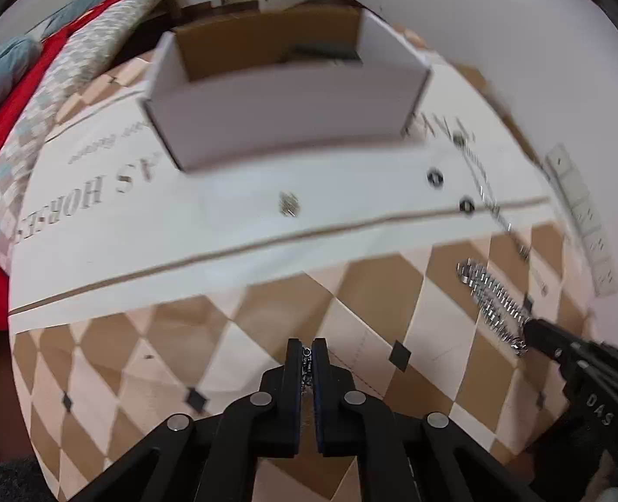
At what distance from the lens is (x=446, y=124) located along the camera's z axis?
8.38 inches

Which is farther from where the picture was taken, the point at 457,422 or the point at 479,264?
the point at 479,264

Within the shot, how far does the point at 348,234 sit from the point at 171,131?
0.131 m

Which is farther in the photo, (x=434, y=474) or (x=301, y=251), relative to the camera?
(x=301, y=251)

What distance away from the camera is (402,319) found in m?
0.148

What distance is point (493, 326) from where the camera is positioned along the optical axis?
0.149 metres

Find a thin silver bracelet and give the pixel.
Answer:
(307, 369)

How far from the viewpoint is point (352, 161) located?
0.185 meters

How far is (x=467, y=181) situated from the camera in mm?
189

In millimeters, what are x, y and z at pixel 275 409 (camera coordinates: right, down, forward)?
(-11, 50, 74)

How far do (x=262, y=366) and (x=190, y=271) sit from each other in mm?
72

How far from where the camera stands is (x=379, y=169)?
18.4 cm

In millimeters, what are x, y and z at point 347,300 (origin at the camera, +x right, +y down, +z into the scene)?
(22, 28, 151)

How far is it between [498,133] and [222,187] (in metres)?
0.287

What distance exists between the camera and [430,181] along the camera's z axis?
0.185 m

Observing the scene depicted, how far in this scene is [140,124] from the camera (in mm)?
199

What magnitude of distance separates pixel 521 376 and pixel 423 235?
0.441 feet

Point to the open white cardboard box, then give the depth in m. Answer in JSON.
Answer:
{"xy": [285, 107], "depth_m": 0.151}

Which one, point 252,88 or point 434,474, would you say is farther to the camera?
point 252,88
